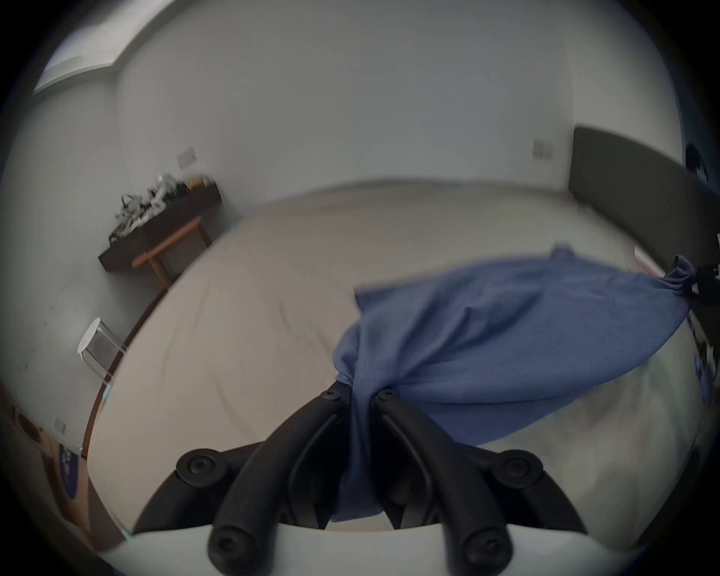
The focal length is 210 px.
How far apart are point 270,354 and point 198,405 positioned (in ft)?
0.529

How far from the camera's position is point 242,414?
0.241 meters

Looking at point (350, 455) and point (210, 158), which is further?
point (210, 158)

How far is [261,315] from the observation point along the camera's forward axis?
39.8 cm

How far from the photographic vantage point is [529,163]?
2.783ft

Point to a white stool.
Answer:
(94,344)

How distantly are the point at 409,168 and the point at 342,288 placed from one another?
35.63 inches

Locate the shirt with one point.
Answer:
(506,344)

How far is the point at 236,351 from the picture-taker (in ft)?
1.090

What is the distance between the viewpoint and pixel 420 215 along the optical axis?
66.5cm

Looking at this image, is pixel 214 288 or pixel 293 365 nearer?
pixel 293 365

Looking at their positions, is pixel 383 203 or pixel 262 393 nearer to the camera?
pixel 262 393

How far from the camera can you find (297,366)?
0.299m

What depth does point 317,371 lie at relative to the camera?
29.0 cm

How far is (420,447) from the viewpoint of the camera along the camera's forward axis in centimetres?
5.5

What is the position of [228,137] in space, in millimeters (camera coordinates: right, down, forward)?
(-761, -878, 871)

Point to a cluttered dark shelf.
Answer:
(163, 218)

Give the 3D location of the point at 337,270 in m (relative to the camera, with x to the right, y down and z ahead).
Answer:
(-0.052, -0.042, 0.479)

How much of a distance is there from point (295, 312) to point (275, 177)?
101.7 cm

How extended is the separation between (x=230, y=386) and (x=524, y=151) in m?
1.584
